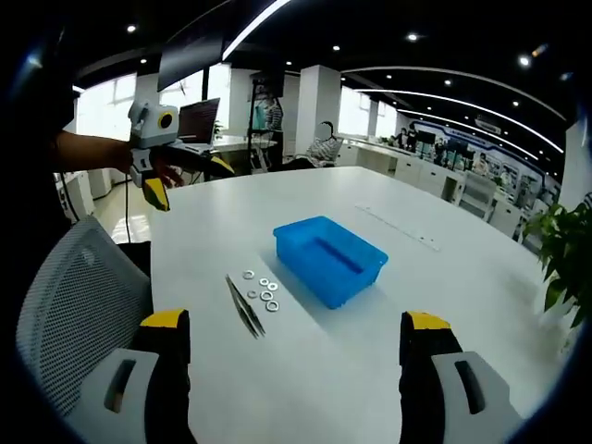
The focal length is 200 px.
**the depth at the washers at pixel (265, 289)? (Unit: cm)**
Roughly 28.2 cm.

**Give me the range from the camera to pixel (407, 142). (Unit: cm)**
Roughly 436.0 cm.

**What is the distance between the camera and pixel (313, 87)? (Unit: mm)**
Roughly 3495 mm.

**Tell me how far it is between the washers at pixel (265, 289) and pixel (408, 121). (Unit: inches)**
Roughly 277.6 in.

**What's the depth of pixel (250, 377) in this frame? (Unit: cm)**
Roughly 15.9 cm.

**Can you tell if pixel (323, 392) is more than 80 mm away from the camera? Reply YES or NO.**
YES.

